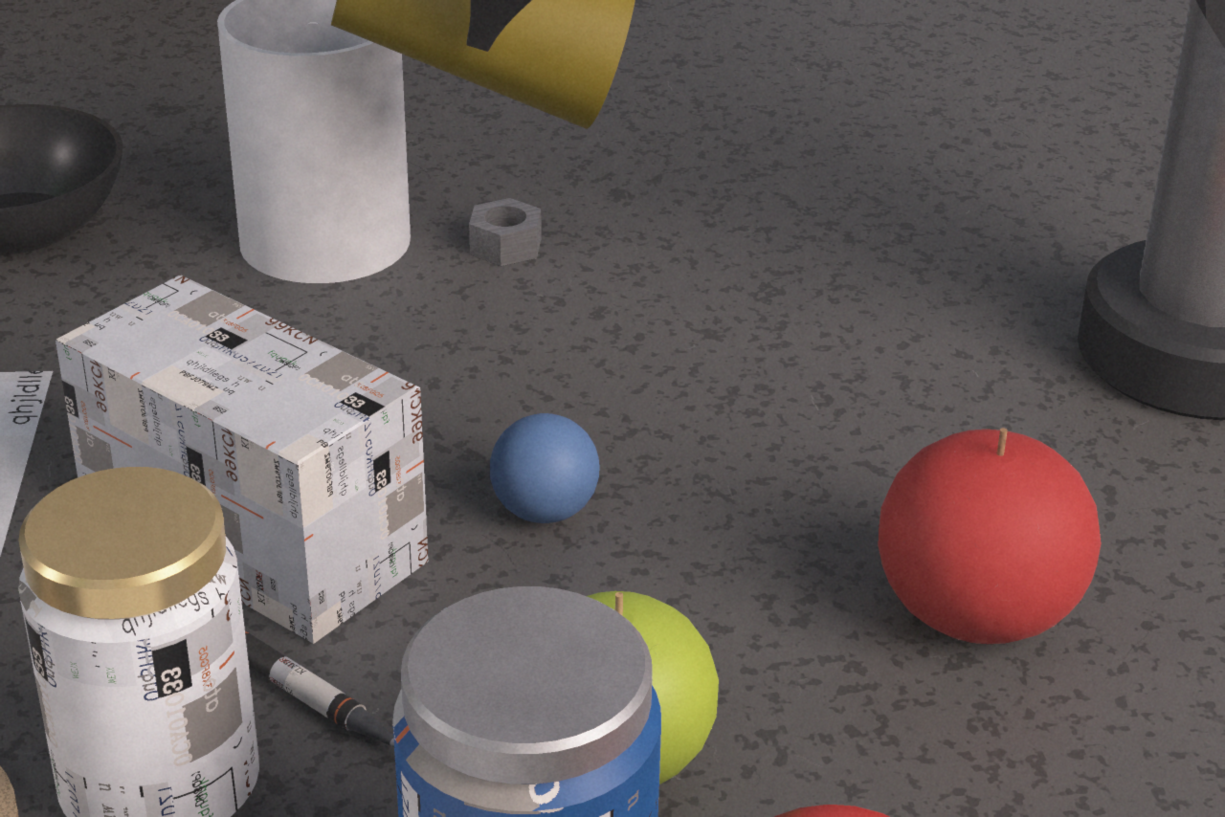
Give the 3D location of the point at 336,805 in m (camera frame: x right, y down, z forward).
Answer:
(-0.091, 0.131, 0.678)

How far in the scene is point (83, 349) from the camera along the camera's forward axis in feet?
2.481

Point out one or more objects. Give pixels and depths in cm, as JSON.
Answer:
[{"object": "ball", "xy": [544, 468], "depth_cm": 77.9}, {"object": "box", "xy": [259, 444], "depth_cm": 70.9}]

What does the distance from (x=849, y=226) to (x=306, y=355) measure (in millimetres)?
349

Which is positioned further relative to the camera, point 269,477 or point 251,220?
point 251,220

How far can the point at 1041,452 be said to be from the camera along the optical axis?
728mm

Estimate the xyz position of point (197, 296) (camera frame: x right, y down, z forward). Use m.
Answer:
(-0.159, -0.043, 0.789)

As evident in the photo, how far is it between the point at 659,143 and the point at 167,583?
536mm

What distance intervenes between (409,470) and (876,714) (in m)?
0.190

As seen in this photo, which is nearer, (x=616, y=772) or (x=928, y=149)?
(x=616, y=772)

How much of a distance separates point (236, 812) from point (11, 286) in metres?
0.368

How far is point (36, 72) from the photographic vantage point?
1.143 m

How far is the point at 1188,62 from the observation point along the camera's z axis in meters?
0.828

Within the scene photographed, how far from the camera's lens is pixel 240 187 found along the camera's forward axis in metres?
0.949

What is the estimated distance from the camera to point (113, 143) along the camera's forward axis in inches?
39.06

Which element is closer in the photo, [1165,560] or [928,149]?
[1165,560]

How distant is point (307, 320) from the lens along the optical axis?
930 mm

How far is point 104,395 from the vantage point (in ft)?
2.489
